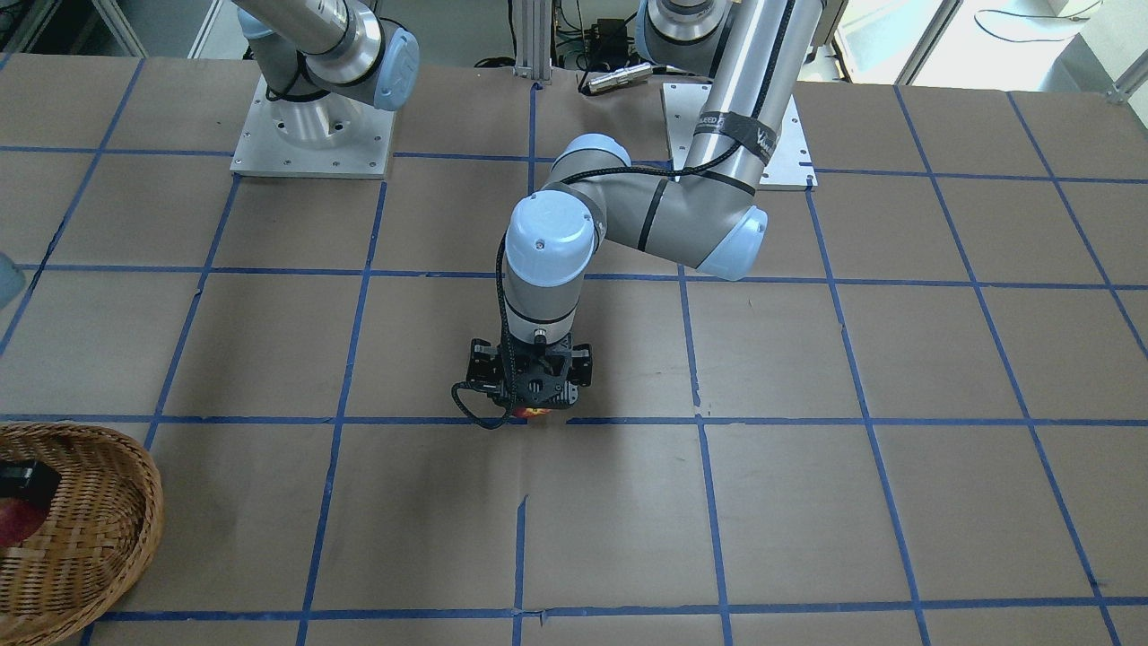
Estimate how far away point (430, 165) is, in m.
1.077
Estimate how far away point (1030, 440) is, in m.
0.870
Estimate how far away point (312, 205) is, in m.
1.021
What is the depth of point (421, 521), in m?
0.781
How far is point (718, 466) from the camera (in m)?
0.833
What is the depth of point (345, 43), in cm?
80.9
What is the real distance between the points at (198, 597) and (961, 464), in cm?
98.0
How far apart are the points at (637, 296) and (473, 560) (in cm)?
44.2
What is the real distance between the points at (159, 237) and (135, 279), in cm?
8.0
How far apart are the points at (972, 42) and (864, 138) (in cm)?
203.0
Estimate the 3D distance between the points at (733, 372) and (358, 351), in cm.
54.1
